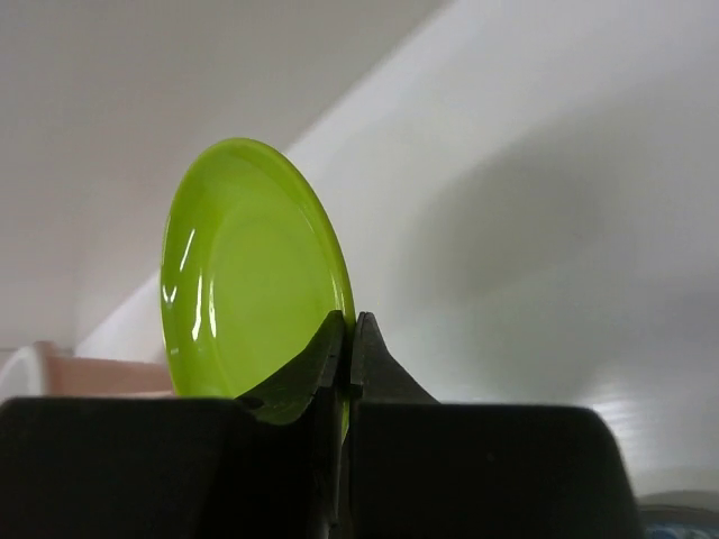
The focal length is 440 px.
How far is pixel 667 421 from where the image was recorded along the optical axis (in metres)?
0.195

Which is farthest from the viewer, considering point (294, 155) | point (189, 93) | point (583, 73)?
point (294, 155)

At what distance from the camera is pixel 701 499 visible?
184mm

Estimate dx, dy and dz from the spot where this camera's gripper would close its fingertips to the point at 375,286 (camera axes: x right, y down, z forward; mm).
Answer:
(11, -4, 178)

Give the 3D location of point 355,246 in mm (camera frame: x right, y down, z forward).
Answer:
(-11, -16, 347)

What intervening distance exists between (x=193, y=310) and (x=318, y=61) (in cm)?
23.7

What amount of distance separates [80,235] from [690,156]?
0.578 metres

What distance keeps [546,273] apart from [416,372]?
106mm

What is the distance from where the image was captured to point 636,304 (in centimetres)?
20.9

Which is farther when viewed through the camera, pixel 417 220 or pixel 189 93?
pixel 189 93

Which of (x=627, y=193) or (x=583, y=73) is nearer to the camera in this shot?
(x=627, y=193)

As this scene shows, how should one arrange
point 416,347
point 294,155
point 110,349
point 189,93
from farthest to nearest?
1. point 110,349
2. point 294,155
3. point 189,93
4. point 416,347

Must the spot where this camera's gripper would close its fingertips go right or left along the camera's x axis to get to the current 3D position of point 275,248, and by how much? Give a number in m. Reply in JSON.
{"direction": "left", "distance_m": 0.033}

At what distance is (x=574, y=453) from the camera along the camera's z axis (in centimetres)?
3.1

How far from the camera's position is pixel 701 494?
18.4 cm

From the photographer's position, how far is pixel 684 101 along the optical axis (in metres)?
0.207

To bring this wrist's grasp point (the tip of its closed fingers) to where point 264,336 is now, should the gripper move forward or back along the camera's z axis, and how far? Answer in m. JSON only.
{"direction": "forward", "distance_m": 0.044}

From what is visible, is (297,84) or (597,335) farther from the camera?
(297,84)

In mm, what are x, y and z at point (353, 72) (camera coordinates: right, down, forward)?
(-14, -166, 377)

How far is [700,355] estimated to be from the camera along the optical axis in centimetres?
19.0

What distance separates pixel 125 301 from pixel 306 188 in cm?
65.5

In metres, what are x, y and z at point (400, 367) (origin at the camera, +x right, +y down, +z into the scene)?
(0.007, 0.022, 0.094)

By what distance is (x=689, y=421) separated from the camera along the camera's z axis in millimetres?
190

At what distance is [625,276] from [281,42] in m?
0.288

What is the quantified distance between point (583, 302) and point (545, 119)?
0.352 ft

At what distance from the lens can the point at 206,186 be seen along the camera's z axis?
20.3cm

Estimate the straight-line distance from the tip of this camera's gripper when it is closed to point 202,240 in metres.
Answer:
0.110
